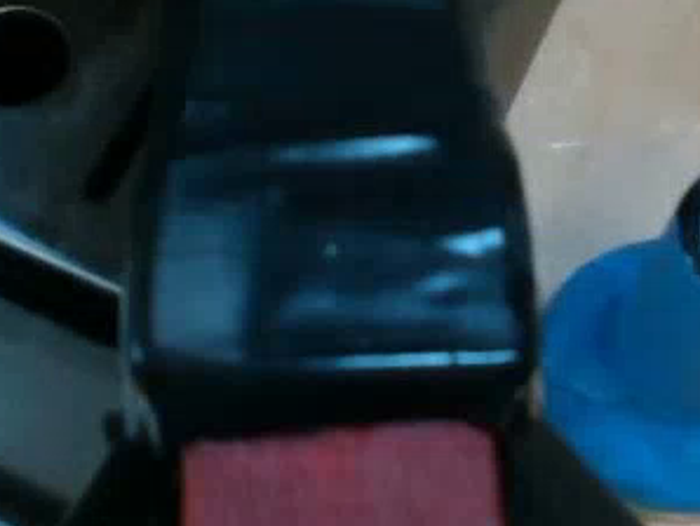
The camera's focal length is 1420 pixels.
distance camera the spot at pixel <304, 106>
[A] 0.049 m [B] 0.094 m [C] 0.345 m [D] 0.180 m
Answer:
[B]
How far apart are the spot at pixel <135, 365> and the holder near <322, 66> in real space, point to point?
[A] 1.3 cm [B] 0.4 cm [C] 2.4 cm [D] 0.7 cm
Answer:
[C]
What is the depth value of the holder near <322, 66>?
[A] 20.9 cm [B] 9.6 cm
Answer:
[B]
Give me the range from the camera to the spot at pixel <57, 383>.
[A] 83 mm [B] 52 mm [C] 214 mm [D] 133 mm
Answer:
[C]
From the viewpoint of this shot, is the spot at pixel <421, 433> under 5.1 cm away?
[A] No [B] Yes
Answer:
[A]
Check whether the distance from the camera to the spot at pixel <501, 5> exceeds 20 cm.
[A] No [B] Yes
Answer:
[B]
